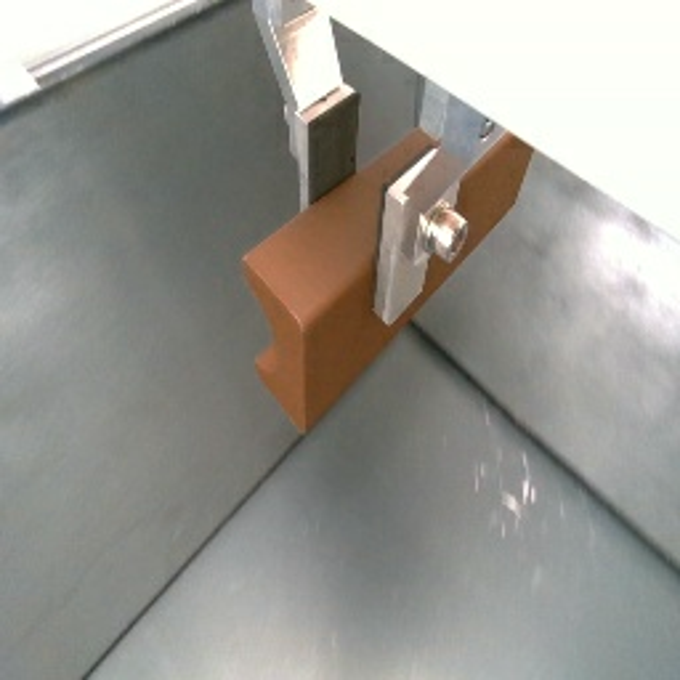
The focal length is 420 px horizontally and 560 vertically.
How far does the spot at (102, 649) lie from the point of view of this shot?
1: 1.99 m
2: 0.24 m
3: 0.48 m
4: 0.98 m
2
How far do you reckon the spot at (487, 431) is from the spot at (203, 556)?
1: 0.21 m
2: 0.41 m
1
Not the pixel distance, the real one: how far is the spot at (102, 649) from the spot at (460, 296)?
1: 0.93 m
2: 1.65 m
3: 0.30 m
4: 0.53 m
3
Which is closer to where the photo was taken from, the spot at (460, 296) or the spot at (203, 556)?
1: the spot at (460, 296)
2: the spot at (203, 556)
2
Where along the depth axis is the spot at (545, 336), counting from the camera?
1: 0.57 m
2: 0.30 m
2
Say whether the spot at (487, 431) is located less than 0.77 m from the camera that shot this.
1: No
2: Yes
2
How far is the spot at (636, 237) from where the picture was taken?
1: 0.14 m
2: 0.27 m
2
Could you estimate how far the spot at (556, 205) is from the camera?
1: 0.62 m
2: 0.29 m
2
